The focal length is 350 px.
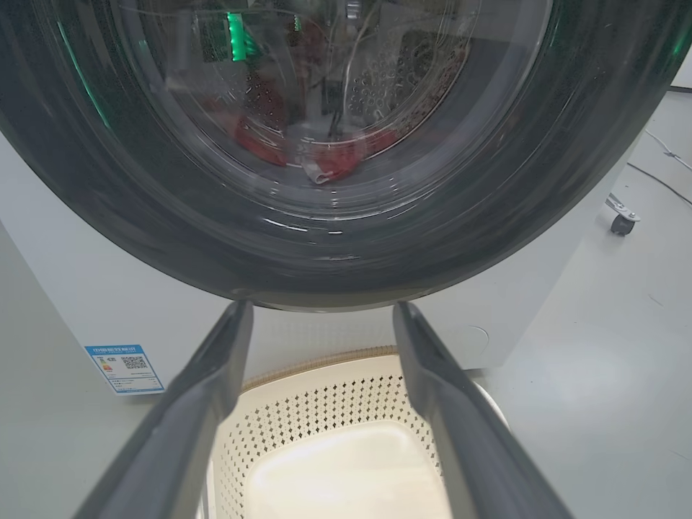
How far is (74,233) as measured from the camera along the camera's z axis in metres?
0.290

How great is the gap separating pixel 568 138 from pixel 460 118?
0.081m

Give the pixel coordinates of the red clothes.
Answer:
[329, 154]

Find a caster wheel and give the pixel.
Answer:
(621, 223)

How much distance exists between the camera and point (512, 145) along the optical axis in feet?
0.920

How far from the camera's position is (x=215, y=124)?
0.951 feet

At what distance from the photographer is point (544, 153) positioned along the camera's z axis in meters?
0.273

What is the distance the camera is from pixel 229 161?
29.9 cm

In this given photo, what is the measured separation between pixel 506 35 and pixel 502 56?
0.044 feet

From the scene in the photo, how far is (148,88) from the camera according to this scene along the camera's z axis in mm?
257

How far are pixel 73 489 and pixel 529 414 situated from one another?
0.603 meters

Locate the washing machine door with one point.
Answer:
(85, 181)

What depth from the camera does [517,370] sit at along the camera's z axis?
606mm

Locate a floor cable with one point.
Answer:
(691, 202)

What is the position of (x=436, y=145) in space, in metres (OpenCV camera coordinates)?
(0.077, -0.097, 0.307)

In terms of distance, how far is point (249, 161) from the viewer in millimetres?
304

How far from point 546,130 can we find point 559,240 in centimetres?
15.0

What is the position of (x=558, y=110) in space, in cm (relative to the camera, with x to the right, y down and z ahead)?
(15.3, -10.7, 26.1)
